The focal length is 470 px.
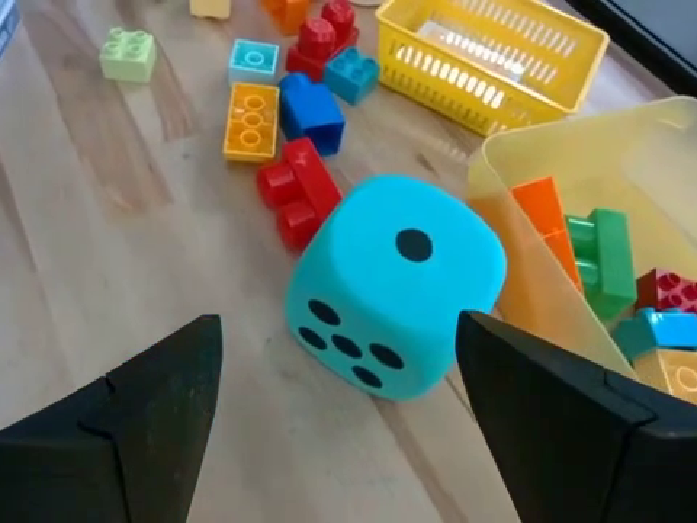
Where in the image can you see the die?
[395,284]

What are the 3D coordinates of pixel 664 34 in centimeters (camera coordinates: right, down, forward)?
(29.8, -21.5, 47.2)

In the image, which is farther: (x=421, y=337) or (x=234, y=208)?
(x=234, y=208)

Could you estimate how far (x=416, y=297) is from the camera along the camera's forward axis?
0.196m

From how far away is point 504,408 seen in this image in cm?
9.4

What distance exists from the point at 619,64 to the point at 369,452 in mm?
431

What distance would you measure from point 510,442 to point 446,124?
0.312 metres

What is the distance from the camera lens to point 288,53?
0.356 metres

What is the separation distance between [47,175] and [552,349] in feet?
0.986

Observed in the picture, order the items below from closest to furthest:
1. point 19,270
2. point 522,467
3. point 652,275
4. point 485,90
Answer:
point 522,467 → point 19,270 → point 652,275 → point 485,90

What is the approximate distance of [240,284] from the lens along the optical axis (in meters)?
0.269

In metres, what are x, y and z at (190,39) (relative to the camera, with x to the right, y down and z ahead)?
(-0.125, -0.175, 0.363)

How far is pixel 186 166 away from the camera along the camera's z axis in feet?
0.992

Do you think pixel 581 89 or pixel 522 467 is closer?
pixel 522 467

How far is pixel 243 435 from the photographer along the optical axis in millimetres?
229

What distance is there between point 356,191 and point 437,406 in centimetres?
12.4

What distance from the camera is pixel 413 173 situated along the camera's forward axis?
338 mm

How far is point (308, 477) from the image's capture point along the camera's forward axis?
227 mm
